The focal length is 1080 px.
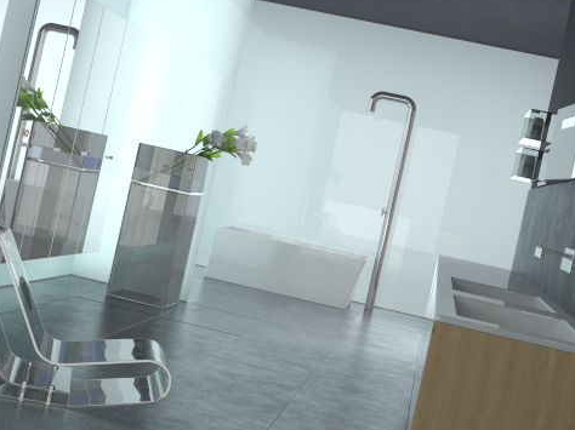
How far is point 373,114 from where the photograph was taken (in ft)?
47.7

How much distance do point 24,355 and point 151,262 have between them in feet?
10.9

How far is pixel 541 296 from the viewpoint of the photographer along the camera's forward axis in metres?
6.90

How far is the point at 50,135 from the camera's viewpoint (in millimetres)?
8667

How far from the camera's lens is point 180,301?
36.1 ft

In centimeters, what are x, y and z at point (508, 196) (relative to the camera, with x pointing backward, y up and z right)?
(-1430, 24, 296)

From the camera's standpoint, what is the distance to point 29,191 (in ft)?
27.9

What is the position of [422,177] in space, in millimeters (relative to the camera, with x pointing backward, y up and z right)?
(-14470, 509, 1826)

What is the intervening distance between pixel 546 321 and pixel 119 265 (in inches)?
224

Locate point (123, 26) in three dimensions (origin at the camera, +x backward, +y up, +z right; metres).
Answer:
(-9.80, 1.73, -1.50)

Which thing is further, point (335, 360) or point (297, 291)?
point (297, 291)

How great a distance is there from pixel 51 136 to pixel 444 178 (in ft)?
22.9

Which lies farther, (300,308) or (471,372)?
(300,308)

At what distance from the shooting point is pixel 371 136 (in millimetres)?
14557

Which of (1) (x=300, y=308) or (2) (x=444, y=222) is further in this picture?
(2) (x=444, y=222)

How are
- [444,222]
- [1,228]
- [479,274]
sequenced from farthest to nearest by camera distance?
[444,222] → [479,274] → [1,228]

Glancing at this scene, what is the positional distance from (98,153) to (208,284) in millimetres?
3456

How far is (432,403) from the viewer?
427 cm

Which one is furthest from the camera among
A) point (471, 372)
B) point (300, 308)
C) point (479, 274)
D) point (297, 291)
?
point (297, 291)

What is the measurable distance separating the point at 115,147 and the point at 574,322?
605 cm

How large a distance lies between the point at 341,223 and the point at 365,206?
403 mm

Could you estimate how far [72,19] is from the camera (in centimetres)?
855

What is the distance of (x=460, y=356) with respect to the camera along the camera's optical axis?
425 centimetres
